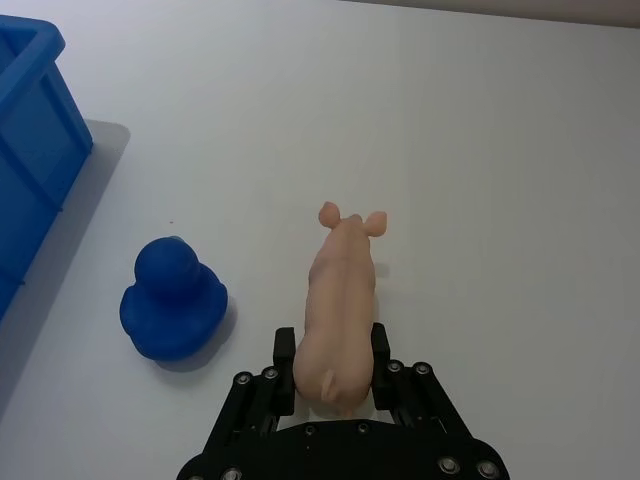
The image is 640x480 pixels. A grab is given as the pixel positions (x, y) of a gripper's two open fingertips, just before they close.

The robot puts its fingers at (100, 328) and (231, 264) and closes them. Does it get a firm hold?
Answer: Yes

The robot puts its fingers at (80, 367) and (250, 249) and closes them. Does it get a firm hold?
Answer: Yes

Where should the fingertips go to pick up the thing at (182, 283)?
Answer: [[99, 358], [237, 257]]

